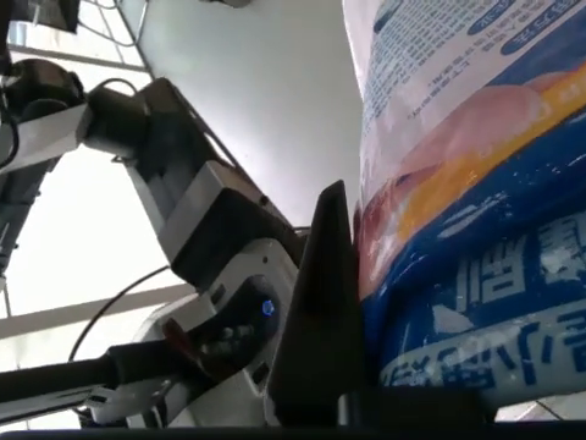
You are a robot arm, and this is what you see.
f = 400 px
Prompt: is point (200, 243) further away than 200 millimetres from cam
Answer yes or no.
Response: Yes

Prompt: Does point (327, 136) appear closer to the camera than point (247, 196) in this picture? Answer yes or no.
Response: No

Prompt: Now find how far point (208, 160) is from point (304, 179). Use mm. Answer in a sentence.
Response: It comes to 1202 millimetres.

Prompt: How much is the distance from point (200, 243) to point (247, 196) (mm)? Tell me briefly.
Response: 76 millimetres

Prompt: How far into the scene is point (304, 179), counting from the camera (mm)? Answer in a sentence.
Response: That's 1678 millimetres.

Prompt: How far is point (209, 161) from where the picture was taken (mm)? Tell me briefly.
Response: Roughly 483 millimetres from the viewpoint.

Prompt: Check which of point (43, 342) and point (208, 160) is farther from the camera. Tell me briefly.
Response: point (43, 342)

